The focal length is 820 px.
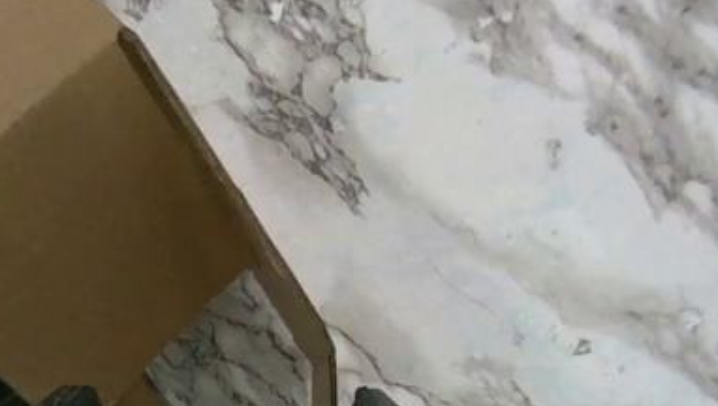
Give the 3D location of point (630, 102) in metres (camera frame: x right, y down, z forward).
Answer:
(0.109, -0.040, 0.356)

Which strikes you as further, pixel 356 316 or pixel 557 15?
pixel 557 15

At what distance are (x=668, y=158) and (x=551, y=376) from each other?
10.1 centimetres

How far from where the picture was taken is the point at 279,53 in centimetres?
34.6

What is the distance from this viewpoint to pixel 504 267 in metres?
0.336

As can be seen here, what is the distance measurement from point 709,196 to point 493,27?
111mm

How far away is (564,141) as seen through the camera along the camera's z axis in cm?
34.9

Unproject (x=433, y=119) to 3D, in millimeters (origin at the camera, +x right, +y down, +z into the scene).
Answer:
(29, -33, 346)

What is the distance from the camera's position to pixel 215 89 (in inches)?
13.39

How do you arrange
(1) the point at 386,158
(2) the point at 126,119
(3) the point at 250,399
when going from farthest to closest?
(1) the point at 386,158 > (3) the point at 250,399 > (2) the point at 126,119

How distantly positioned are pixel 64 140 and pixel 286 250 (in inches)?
7.36

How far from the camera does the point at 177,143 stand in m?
0.166

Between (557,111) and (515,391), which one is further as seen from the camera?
(557,111)

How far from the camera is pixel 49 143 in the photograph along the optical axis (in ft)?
0.470

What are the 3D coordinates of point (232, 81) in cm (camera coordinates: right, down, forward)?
(-5.3, -5.0, 34.2)

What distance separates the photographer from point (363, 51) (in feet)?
1.147

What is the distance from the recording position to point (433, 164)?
34.2 cm

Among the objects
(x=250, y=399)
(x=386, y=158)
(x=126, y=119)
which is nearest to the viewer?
(x=126, y=119)

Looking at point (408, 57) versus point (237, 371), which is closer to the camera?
point (237, 371)

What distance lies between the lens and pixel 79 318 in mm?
166

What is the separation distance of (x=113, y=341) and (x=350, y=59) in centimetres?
19.9

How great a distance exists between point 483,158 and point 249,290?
10.9 cm

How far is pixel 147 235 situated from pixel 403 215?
176 mm
